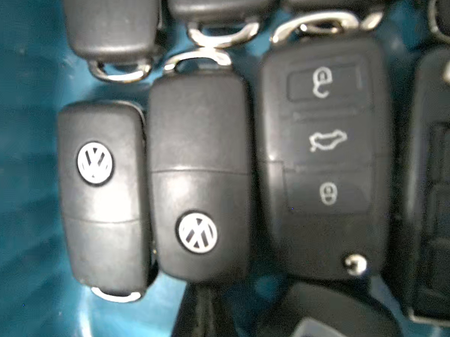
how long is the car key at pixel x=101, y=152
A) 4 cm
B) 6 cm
B

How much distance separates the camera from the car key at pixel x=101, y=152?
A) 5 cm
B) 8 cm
B

